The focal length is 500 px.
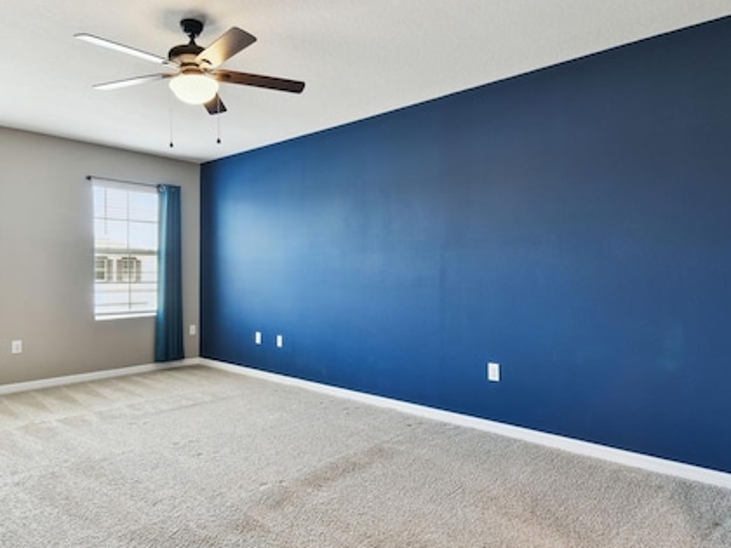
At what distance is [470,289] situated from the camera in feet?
12.8

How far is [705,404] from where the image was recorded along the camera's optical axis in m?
2.94

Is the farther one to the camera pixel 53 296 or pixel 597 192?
pixel 53 296

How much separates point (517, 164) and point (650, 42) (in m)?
1.01

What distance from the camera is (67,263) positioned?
16.4 feet

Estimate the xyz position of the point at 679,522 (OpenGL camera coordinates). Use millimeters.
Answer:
(1466, -1169, -2456)

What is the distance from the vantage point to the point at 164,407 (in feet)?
13.7

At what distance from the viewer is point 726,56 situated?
9.52ft

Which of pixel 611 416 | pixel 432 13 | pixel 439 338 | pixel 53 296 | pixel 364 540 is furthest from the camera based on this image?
pixel 53 296

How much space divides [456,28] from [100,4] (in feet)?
6.25

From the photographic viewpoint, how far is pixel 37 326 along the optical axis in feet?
15.7

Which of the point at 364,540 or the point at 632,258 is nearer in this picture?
the point at 364,540

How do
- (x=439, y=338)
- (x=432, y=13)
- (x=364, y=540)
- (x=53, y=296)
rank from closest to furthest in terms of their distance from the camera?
(x=364, y=540), (x=432, y=13), (x=439, y=338), (x=53, y=296)

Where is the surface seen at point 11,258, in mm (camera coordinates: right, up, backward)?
(-3391, 150, -4595)

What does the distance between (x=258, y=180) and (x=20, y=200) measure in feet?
7.67

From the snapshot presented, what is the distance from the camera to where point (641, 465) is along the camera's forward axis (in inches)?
123

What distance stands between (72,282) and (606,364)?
490 centimetres

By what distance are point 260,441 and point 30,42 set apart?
288cm

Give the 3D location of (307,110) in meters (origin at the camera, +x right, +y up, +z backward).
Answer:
(-0.51, 1.40, -4.27)

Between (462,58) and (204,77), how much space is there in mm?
1686

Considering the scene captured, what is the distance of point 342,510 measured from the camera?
2.47 m

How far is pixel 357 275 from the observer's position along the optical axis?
4.63 m

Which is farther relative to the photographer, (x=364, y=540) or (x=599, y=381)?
(x=599, y=381)
